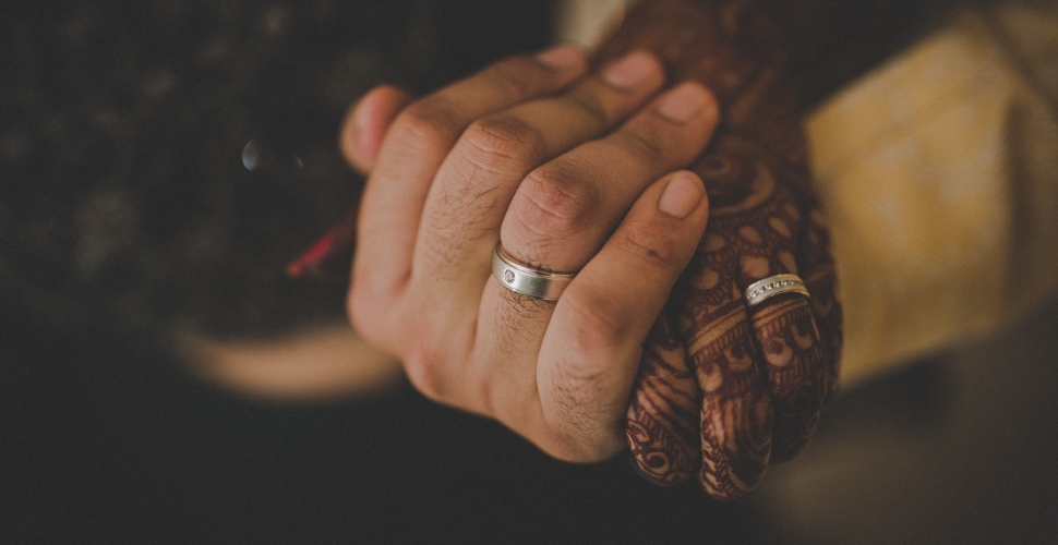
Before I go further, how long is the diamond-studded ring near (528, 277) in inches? about 0.8 inches
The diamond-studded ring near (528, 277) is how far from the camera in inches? about 6.8 inches
